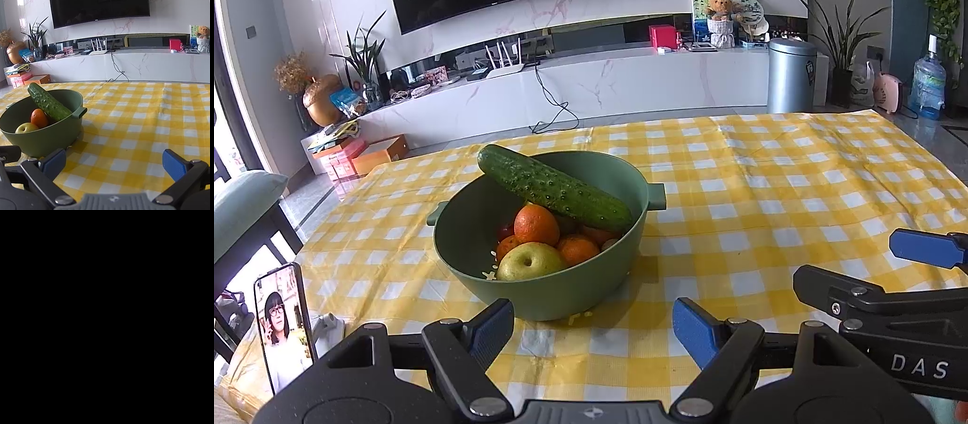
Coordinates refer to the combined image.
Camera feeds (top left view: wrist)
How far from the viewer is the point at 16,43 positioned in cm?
219.7

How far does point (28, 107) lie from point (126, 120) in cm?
25.9

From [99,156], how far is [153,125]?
14.9 cm

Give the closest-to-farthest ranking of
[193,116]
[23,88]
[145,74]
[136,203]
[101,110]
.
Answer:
1. [136,203]
2. [193,116]
3. [101,110]
4. [23,88]
5. [145,74]

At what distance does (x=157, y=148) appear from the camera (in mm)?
312

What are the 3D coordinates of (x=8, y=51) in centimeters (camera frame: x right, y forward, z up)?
(-145.7, 216.8, 79.8)

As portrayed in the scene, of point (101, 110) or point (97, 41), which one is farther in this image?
point (97, 41)

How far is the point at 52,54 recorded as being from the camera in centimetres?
233.1

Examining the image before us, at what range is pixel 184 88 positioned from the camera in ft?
1.78

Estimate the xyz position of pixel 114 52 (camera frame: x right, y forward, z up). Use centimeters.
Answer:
(10.0, 182.9, 58.4)

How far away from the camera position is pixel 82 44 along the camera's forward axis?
2.12 meters

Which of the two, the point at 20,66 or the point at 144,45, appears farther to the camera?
the point at 20,66

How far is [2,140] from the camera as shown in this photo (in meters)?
0.40

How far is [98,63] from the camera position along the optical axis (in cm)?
188.7

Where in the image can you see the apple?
(26, 128)

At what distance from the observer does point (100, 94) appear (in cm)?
57.4

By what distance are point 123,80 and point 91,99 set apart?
137.6 centimetres

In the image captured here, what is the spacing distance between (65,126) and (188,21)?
6.172ft

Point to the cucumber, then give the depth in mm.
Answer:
(49, 102), 350 mm
